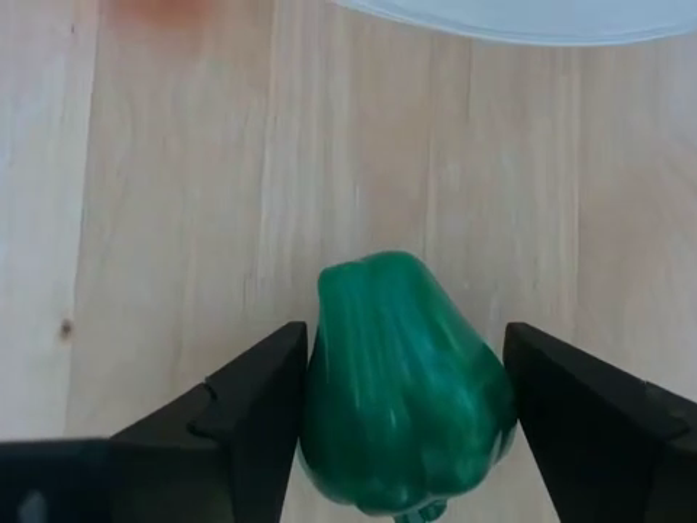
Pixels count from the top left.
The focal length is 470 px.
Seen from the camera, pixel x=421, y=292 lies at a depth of four inches.
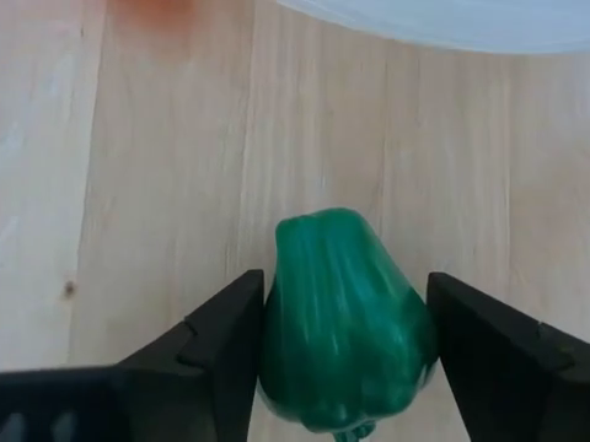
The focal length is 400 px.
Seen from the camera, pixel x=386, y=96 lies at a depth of five inches.
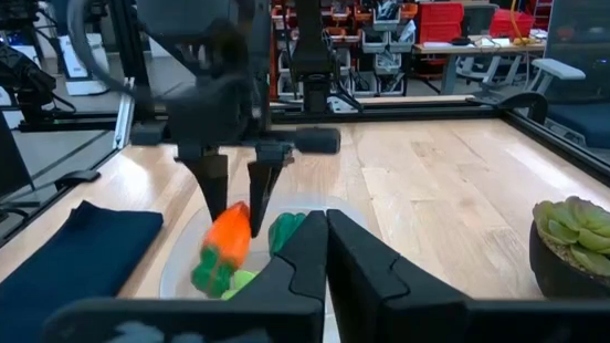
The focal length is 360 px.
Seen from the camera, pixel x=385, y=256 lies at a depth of three inches.
